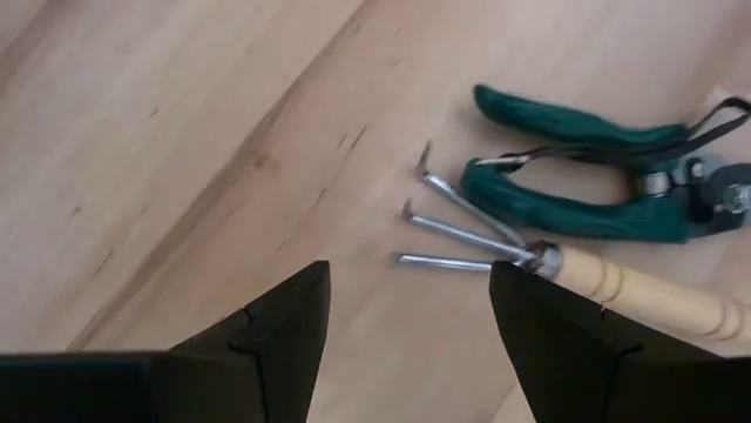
hand lined up w/ the wooden-handled mini rake seen at x=515, y=246 to within 2cm?
Options: Yes | No
Answer:
No
Estimate the distance between the camera and the wooden-handled mini rake seen at x=515, y=246.
Options: 15.3cm | 45.9cm | 26.5cm
Answer:
15.3cm
